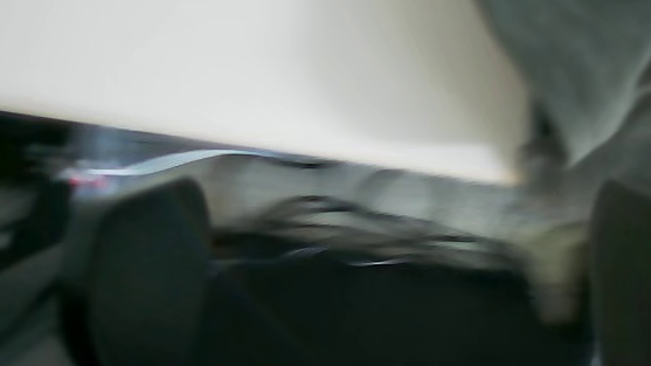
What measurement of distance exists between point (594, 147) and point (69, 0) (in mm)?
148

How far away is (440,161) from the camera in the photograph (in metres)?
0.18

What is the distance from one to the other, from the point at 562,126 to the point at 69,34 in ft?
0.45

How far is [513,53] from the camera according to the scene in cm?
16.7

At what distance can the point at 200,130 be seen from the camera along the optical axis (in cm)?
19.2

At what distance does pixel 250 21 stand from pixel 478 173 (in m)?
0.08

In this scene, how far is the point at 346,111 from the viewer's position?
0.18 m

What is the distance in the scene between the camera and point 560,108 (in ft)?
0.55

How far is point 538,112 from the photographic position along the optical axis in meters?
0.18

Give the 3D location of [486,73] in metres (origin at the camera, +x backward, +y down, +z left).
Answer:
(-0.178, -0.030, -0.046)

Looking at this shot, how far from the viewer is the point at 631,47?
16.3 cm

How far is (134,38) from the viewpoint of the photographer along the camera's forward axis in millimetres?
189

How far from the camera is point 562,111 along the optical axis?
16.8 cm

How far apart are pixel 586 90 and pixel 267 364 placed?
1.567 feet

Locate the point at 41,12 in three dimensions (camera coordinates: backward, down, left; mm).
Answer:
(-191, -45, 75)

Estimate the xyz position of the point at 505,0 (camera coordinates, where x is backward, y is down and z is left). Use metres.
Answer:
(-0.166, -0.047, -0.047)
